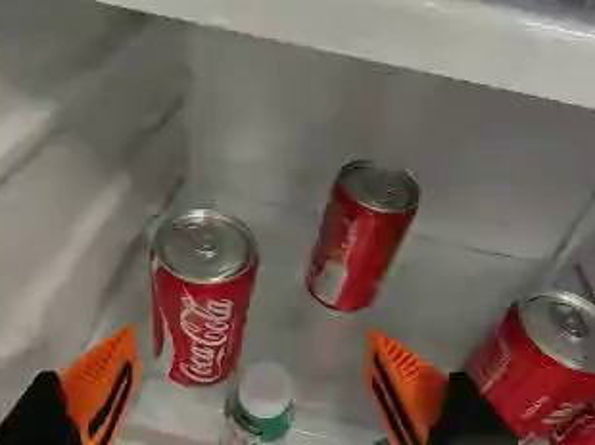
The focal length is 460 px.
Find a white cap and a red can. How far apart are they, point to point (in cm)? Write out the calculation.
White cap: at (265, 388), depth ~ 33.8 cm
Red can: at (202, 254), depth ~ 23.8 cm
Difference in the image plane ~ 10.3 cm
Depth difference = 33.8 - 23.8 = 10.0 cm
Total distance = sqrt(difference in the image plane**2 + depth difference**2) = sqrt(10.3**2 + 10.0**2) = 14.4 cm
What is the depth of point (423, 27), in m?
0.101
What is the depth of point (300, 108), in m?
0.395
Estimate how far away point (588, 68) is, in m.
0.099
